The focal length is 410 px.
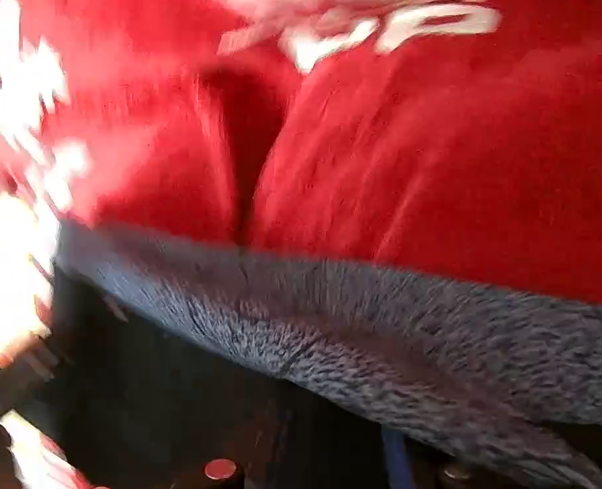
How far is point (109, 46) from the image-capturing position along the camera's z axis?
23.4 cm

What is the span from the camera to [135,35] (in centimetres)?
22.2

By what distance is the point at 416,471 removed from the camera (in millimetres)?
75

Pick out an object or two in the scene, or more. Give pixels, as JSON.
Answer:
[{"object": "red blanket", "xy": [548, 138]}, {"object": "pants", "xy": [166, 382]}]

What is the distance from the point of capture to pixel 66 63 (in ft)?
0.836

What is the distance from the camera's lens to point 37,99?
295 mm
